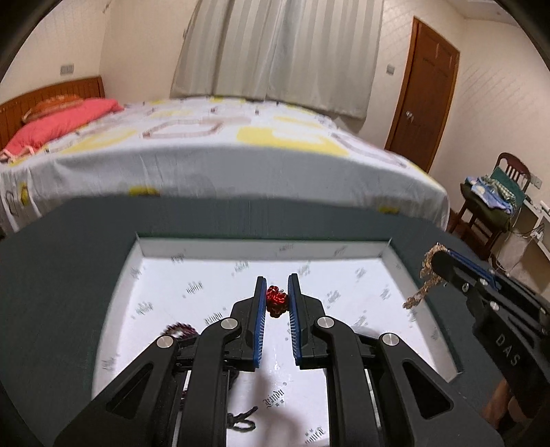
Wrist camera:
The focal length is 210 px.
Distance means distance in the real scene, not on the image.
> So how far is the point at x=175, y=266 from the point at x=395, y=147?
Close to 2.267 m.
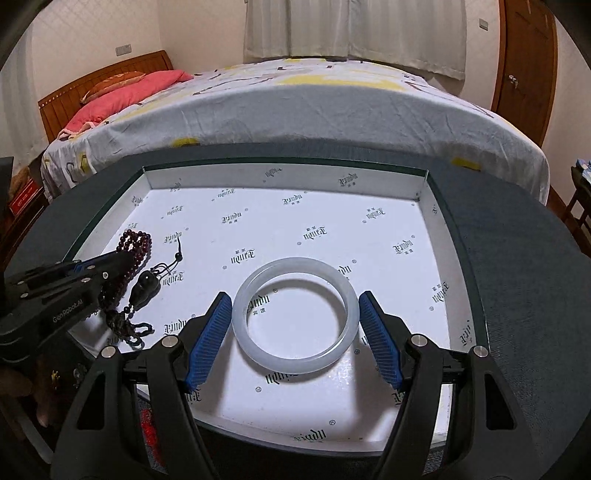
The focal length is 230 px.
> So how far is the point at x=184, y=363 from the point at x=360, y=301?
Close to 0.090 m.
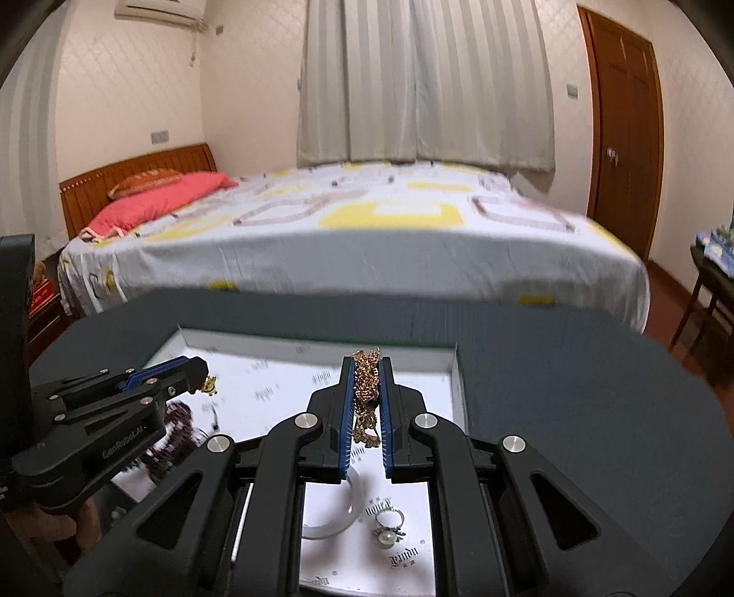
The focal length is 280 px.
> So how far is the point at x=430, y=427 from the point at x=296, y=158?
Close to 2.036 m.
